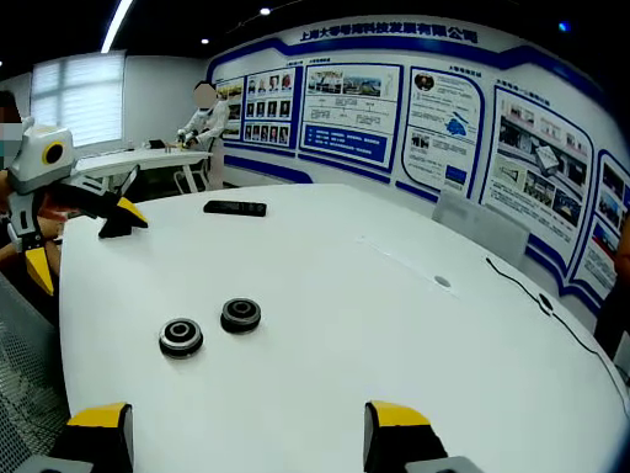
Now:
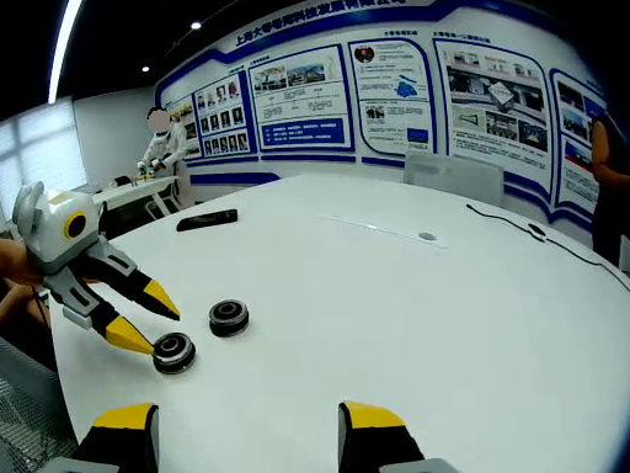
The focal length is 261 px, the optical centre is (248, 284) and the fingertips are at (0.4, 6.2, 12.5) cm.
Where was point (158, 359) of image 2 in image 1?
[164, 341]
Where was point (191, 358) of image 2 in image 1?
[197, 347]
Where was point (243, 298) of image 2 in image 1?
[257, 299]
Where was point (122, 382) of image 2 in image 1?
[125, 356]
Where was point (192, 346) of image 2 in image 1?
[200, 336]
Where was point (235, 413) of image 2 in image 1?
[232, 411]
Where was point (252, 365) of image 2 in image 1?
[257, 366]
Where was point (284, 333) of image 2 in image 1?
[291, 343]
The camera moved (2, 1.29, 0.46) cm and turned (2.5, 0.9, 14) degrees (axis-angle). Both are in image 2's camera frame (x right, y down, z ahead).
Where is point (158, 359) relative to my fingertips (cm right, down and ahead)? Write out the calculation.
In image 1: (164, 341)
Lens distortion: too large to triangulate
Depth ≈ 22.6 cm
Right of the camera ≈ -8.5 cm
Down from the camera ≈ 7.0 cm
From the fingertips = (right, down, depth) − fingertips = (-8.5, 7.0, 22.6) − (0.4, 6.2, 12.5) = (-8.9, 0.8, 10.1) cm
Would the fingertips close on that exact spot? no
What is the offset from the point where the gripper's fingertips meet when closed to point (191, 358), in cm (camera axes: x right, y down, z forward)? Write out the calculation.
In image 1: (197, 347)
Lens distortion: too large to triangulate
Depth ≈ 23.5 cm
Right of the camera ≈ -5.4 cm
Down from the camera ≈ 7.0 cm
From the fingertips = (right, down, depth) − fingertips = (-5.4, 7.0, 23.5) − (0.4, 6.2, 12.5) = (-5.8, 0.8, 11.0) cm
Would the fingertips close on that exact spot? no
